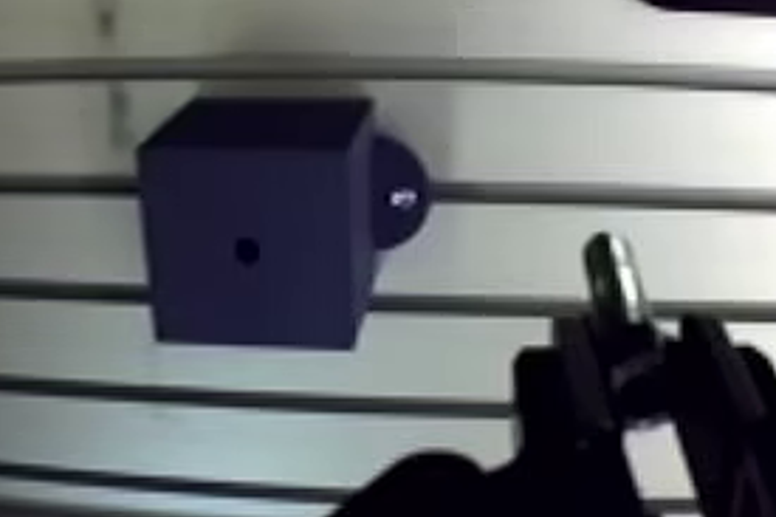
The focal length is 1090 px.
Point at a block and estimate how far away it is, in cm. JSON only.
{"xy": [252, 224], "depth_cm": 36.9}
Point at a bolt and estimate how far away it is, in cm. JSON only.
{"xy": [613, 283], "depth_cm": 18.9}
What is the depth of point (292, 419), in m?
0.48
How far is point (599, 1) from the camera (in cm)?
40.2
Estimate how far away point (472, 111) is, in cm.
42.1
